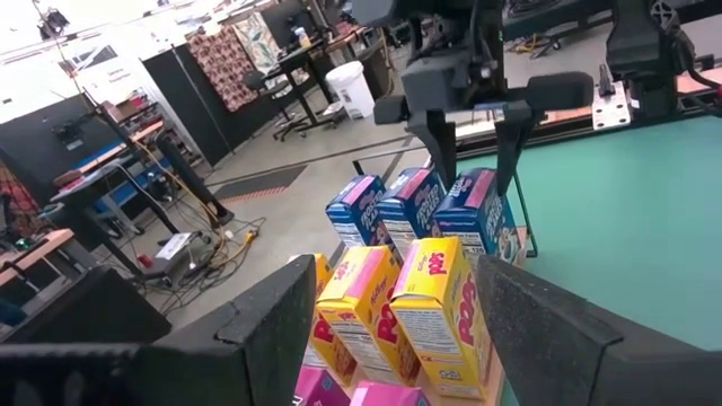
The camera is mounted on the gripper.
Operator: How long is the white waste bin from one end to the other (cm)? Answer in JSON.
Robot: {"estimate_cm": 62}
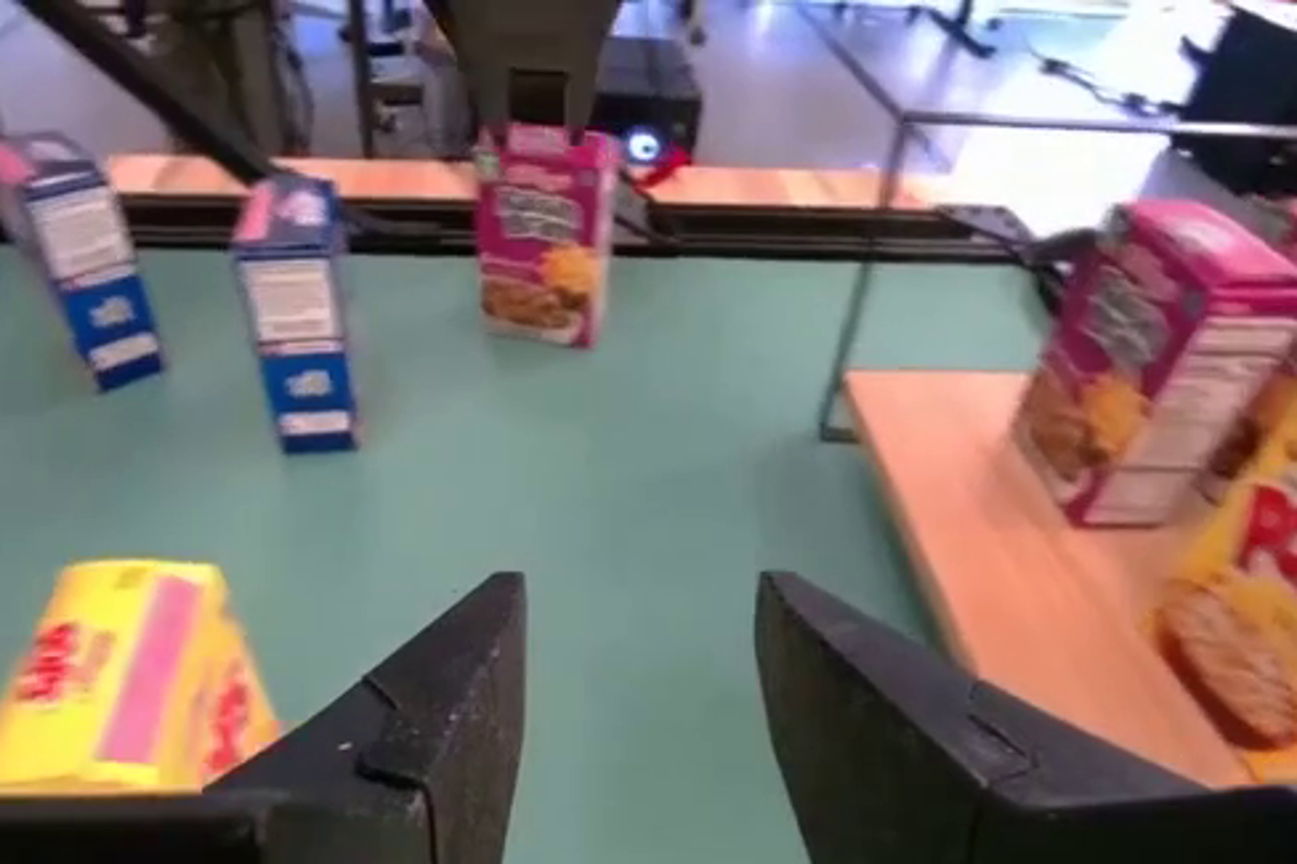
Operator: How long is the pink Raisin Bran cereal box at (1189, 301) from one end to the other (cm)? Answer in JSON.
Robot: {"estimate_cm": 13}
